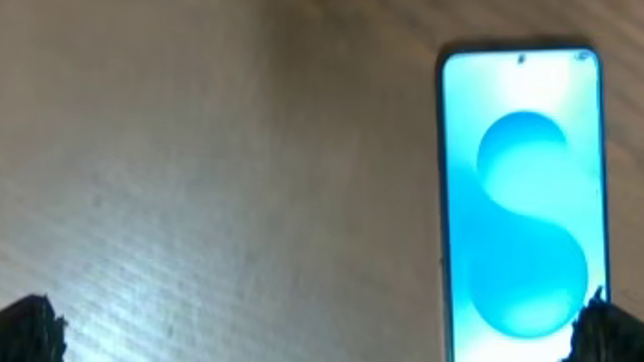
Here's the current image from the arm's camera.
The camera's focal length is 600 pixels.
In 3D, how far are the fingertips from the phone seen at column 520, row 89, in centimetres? 19.5 centimetres.
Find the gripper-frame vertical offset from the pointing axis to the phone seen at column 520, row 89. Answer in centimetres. 3.1 centimetres down.
